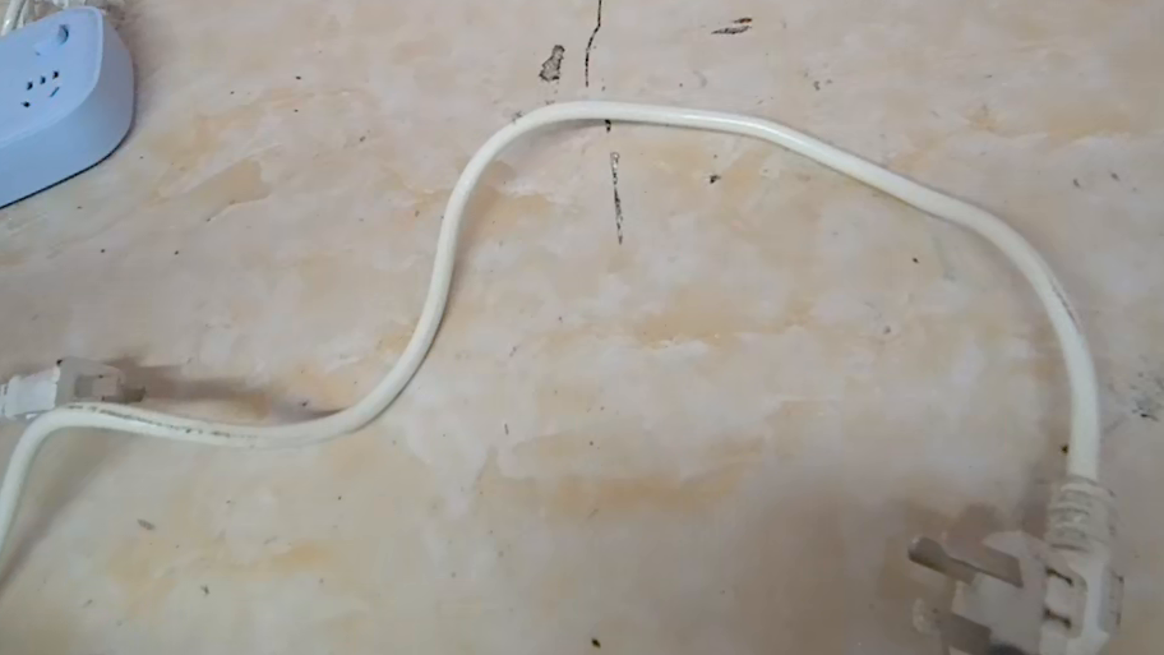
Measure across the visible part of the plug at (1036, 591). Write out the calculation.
True span ≈ 3.8 cm
Edge pixels: (941, 630), (1109, 562)
Span in the image = √((1109 − 941)² + (630 − 562)²) = 181 px
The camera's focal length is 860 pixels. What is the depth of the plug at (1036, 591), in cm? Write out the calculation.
Depth = focal length × true span ÷ span in the image = 860 × 3.8 ÷ 181 = 18.1 cm
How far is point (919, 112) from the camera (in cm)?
29.9
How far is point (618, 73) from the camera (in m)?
0.352
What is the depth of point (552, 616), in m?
0.222
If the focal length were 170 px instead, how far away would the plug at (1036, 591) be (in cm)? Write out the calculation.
Depth = focal length × true span ÷ span in the image = 170 × 3.8 ÷ 181 = 3.6 cm
